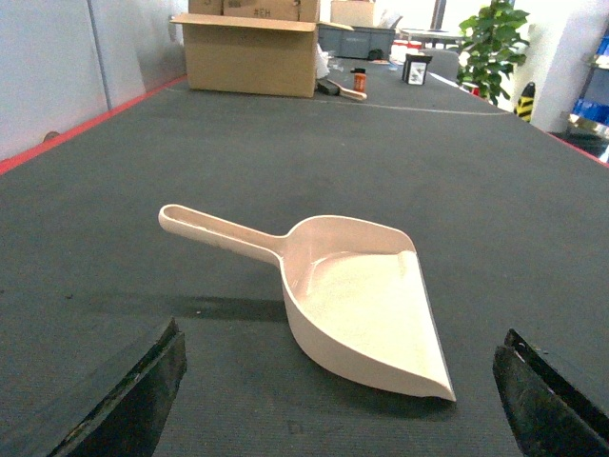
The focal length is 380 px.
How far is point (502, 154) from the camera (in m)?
0.971
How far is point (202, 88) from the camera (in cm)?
142.3
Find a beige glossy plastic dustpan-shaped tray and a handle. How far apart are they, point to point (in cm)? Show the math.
Beige glossy plastic dustpan-shaped tray: pixel (358, 308), depth: about 41.7 cm
Handle: pixel (183, 221), depth: about 38.9 cm
Difference across the image: about 20.4 cm
Depth difference = 41.7 - 38.9 = 2.8 cm
Total distance = sqrt(difference across the image^2 + depth difference^2) = sqrt(20.4^2 + 2.8^2) = 20.6 cm
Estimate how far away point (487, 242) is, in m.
0.573
